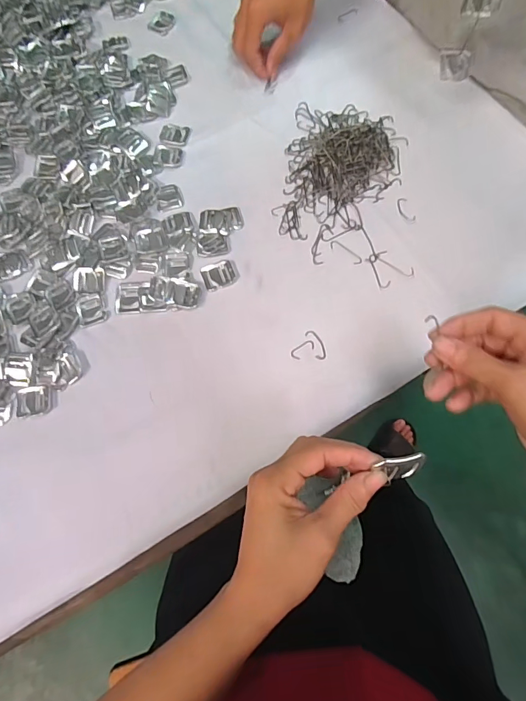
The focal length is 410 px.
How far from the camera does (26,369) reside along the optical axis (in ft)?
1.36

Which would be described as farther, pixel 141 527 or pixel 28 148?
pixel 28 148

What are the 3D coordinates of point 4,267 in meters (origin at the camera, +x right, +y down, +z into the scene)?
(-0.290, -0.093, 0.458)

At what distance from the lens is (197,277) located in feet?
1.46

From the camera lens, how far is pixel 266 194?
482 mm

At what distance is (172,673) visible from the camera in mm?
235

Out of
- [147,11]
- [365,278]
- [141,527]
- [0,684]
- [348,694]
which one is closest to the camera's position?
[348,694]

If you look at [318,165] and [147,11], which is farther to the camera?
[147,11]

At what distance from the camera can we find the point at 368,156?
1.581 ft

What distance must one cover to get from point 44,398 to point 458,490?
44.87 inches

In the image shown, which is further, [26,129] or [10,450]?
[26,129]

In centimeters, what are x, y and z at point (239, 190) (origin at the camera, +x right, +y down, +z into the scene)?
(-2.9, -19.2, 48.7)

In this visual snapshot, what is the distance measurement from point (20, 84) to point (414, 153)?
52.5cm

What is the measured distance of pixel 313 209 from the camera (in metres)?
0.47

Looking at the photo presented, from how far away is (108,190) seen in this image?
0.48m

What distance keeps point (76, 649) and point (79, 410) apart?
99.8 centimetres

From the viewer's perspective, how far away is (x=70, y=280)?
0.45 metres

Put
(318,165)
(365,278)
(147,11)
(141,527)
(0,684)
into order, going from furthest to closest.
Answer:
(0,684) → (147,11) → (318,165) → (365,278) → (141,527)

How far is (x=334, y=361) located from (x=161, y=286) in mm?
199

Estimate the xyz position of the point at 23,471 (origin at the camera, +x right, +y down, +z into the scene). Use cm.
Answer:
(-22.6, 11.4, 38.5)

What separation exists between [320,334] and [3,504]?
1.121ft

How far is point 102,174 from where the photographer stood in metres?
0.49

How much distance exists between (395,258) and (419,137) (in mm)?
179
